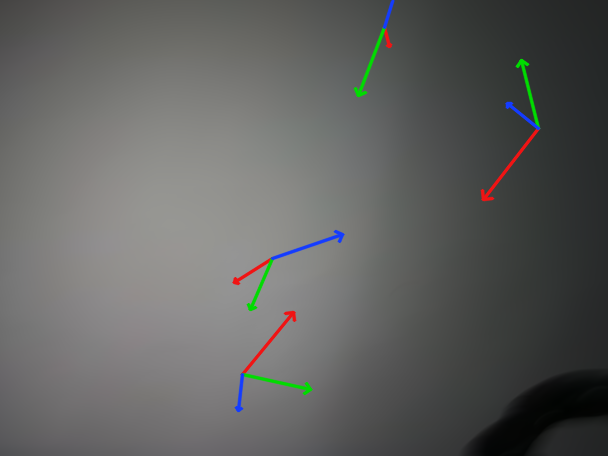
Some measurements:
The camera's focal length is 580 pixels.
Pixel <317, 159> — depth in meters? about 0.449 m
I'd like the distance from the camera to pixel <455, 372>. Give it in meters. about 0.487 m
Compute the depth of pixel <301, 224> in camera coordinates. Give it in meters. about 0.451 m
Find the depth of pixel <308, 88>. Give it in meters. about 0.444 m
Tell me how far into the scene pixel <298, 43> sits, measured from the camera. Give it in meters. about 0.440 m
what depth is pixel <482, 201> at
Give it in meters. about 0.477 m
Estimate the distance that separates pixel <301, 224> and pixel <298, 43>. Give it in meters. about 0.138 m
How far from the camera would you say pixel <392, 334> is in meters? about 0.472 m
